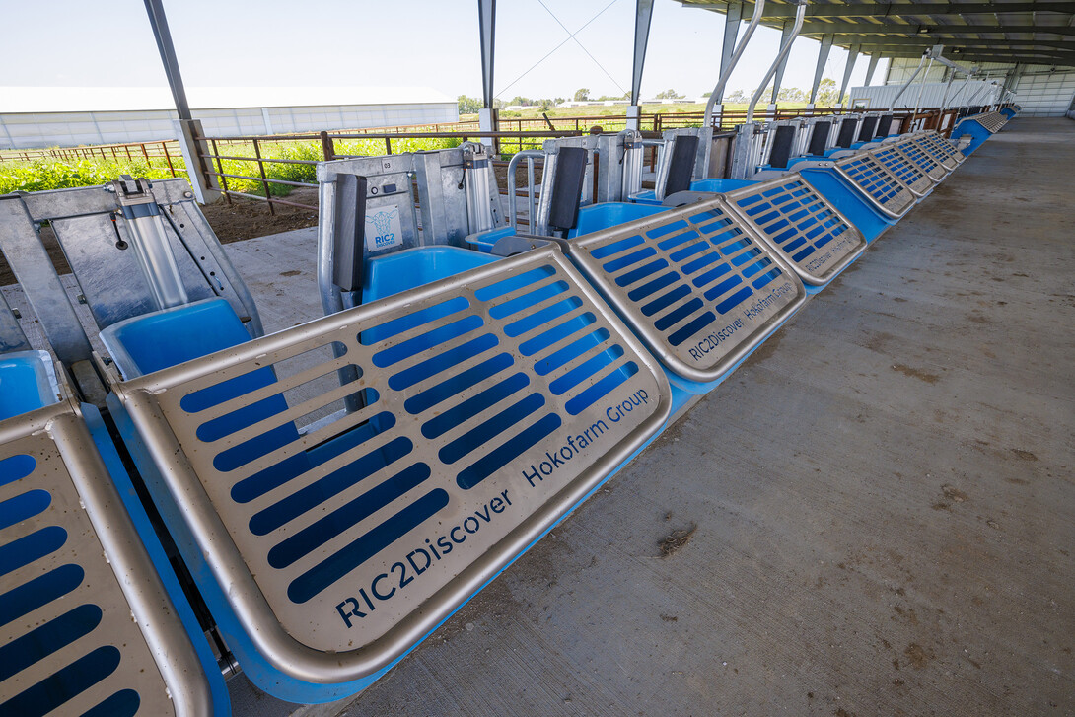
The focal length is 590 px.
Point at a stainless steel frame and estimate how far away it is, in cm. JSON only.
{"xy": [486, 549], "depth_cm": 97.1}
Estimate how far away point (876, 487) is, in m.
1.360
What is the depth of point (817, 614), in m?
1.083
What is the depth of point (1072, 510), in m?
1.285
